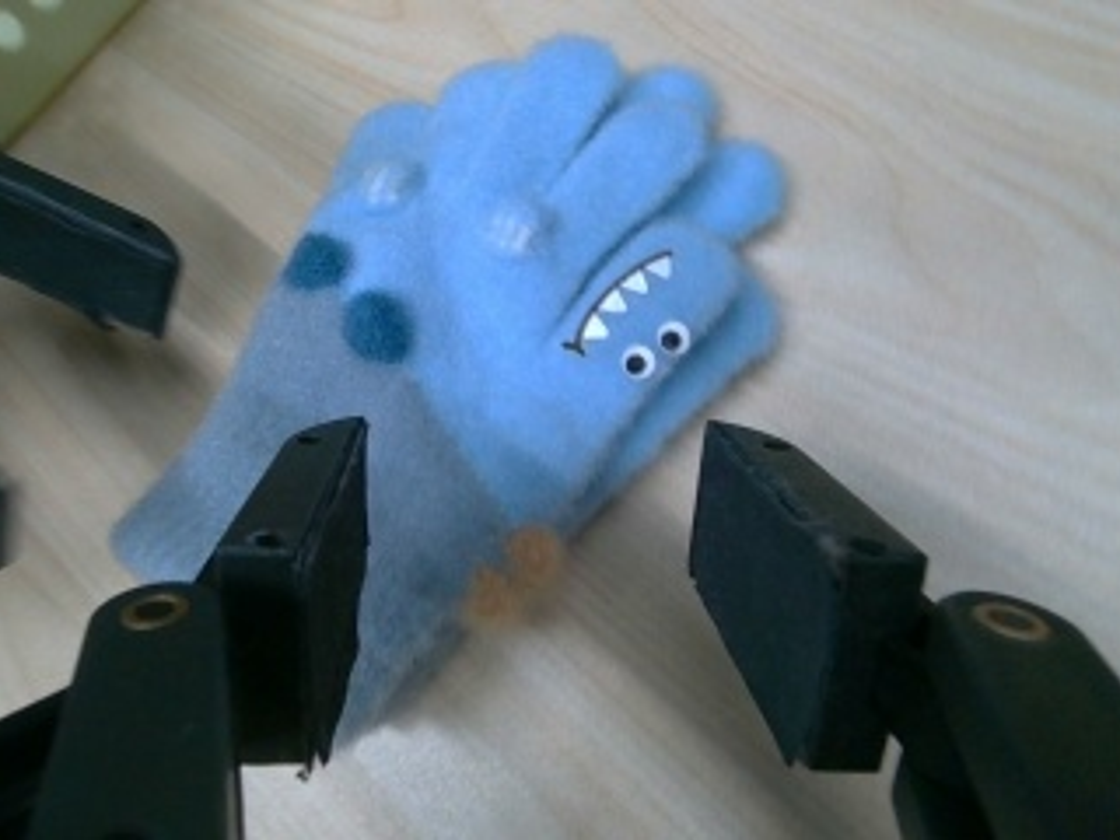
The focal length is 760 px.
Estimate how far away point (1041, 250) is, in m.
0.128
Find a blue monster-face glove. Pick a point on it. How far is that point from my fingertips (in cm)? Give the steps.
Where the fingertips would meet: pixel (517, 464), depth ≈ 11.2 cm
Blue monster-face glove: pixel (631, 204), depth ≈ 14.4 cm
Ahead = object depth − fingertip depth = 14.4 − 11.2 = 3.2 cm
Right of the fingertips ≈ 2.4 cm
Down from the fingertips ≈ -4.7 cm
Distance = √(ahead² + right² + down²) = √(3.2² + 2.4² + (-4.7)²) = 6.2 cm
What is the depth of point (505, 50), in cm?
17.6
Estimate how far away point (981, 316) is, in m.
0.128
